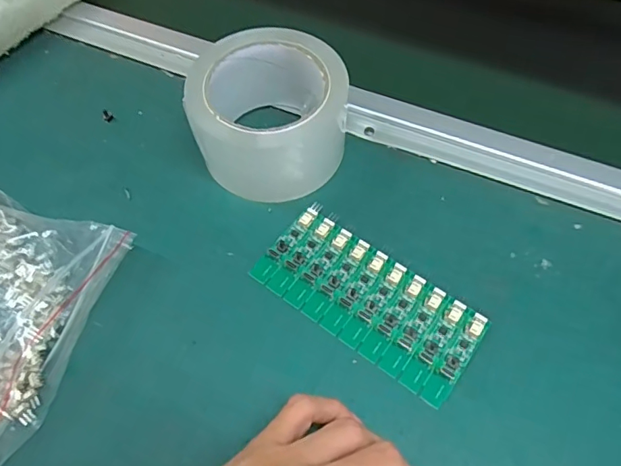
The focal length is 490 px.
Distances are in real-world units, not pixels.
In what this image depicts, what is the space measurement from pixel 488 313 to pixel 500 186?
3.99 inches

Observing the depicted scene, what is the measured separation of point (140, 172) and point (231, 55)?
4.31 inches

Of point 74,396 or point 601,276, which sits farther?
point 601,276

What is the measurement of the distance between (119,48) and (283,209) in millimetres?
225

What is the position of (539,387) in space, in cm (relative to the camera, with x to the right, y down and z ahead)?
(12.9, 8.7, 27.6)

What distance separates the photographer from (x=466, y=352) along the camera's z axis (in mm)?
287

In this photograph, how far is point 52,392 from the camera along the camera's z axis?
27.2 cm

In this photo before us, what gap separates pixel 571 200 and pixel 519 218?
0.137 ft

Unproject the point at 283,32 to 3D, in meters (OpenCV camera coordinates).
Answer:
(-0.018, -0.134, 0.328)

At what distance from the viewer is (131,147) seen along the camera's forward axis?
37.6 centimetres

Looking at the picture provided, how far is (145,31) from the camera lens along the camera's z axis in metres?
0.471

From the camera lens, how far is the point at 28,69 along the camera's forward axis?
0.421 meters

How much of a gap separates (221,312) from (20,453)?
4.96 inches

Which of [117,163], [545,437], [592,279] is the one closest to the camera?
[545,437]

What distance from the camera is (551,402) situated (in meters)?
0.272

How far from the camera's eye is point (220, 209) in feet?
1.132

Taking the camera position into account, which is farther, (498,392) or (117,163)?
(117,163)

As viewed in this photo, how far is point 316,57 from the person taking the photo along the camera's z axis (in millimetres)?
329

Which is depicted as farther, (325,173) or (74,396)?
(325,173)

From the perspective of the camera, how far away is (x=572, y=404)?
272 mm

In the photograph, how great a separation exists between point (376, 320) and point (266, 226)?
0.099 metres

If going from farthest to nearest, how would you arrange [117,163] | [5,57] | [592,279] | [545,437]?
[5,57] > [117,163] > [592,279] > [545,437]

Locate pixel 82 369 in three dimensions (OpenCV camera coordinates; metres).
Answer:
(-0.128, 0.077, 0.277)
